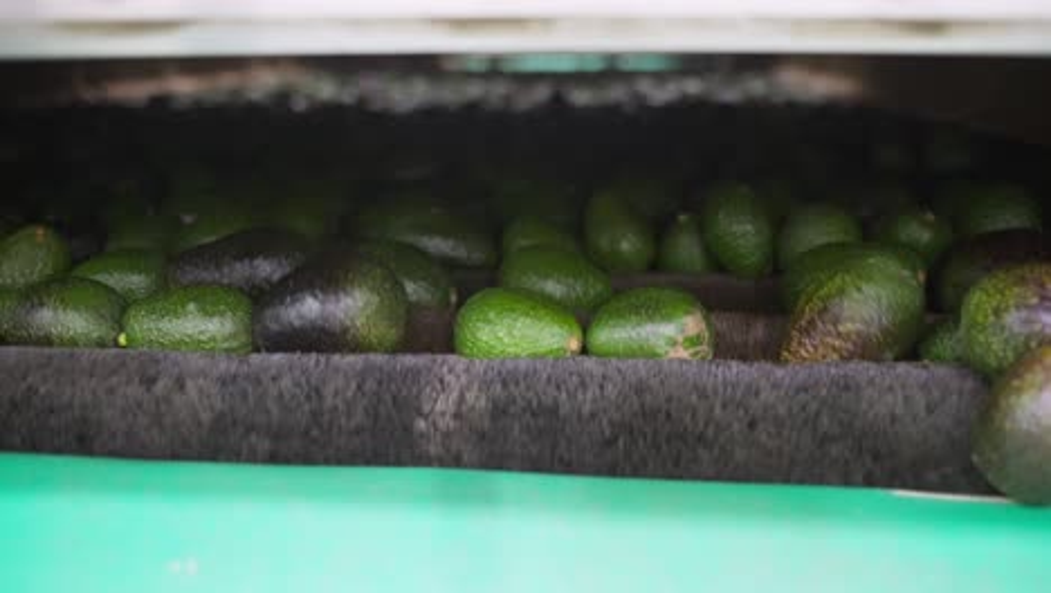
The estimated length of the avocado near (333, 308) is 9.5 centimeters.
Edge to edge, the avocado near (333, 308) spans 6.3 centimeters.
